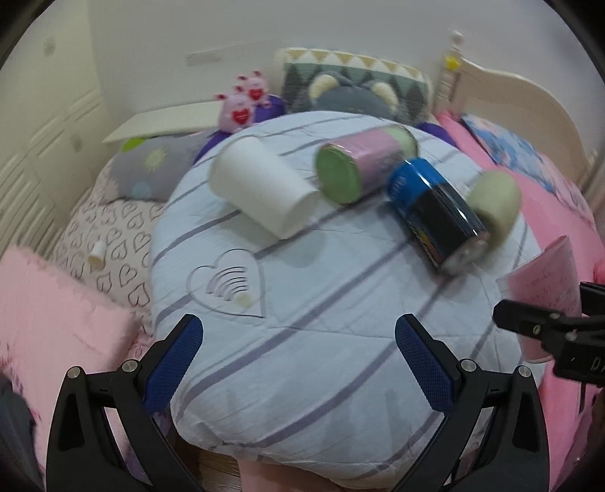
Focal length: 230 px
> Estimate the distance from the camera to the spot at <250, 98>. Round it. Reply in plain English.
About 72 cm from the camera.
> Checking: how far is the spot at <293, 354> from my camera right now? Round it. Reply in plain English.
About 15 cm.
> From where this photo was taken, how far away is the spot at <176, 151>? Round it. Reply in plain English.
Roughly 82 cm.
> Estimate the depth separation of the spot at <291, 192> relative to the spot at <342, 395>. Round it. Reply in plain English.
Looks like 4 cm.
